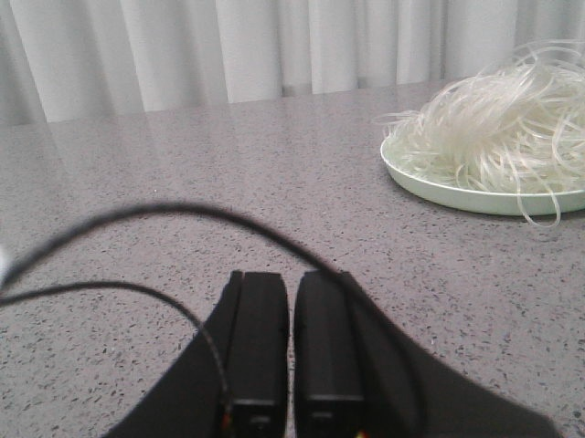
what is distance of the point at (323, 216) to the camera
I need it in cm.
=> 32.4 centimetres
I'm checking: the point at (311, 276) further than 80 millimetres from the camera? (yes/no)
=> yes
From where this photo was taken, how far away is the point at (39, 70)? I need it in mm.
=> 662 millimetres
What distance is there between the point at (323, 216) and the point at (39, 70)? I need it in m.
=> 0.556 metres
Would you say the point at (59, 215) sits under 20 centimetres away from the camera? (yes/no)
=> no
